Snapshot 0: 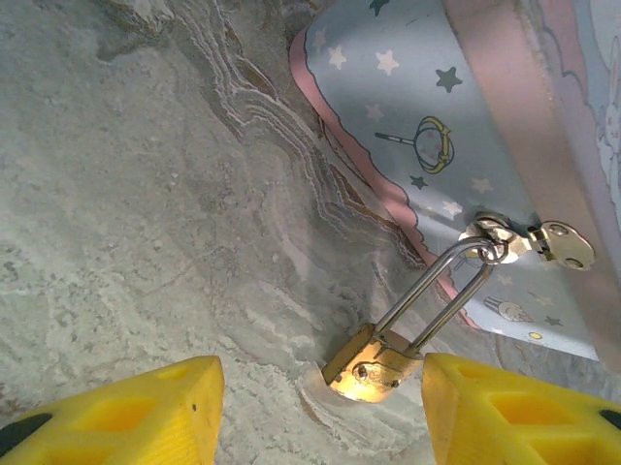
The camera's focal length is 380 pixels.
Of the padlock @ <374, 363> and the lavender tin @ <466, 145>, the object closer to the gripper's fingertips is the padlock.
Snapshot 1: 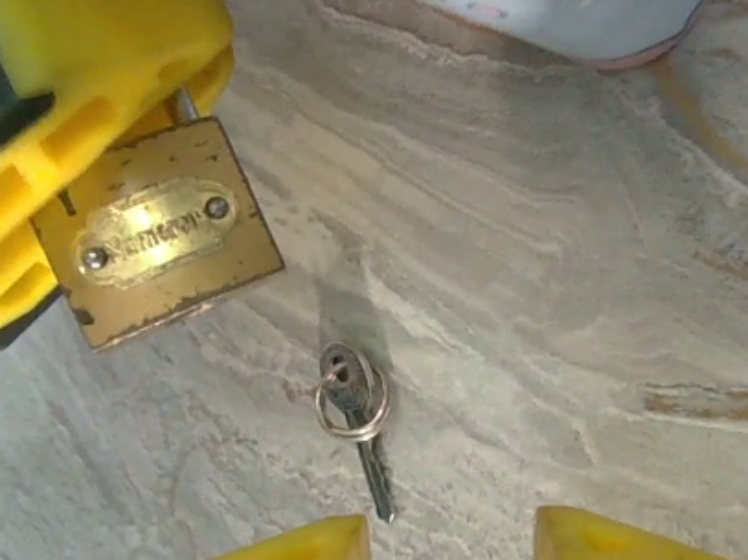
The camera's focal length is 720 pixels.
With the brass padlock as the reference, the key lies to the right in the picture.
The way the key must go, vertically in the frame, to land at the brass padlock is up.
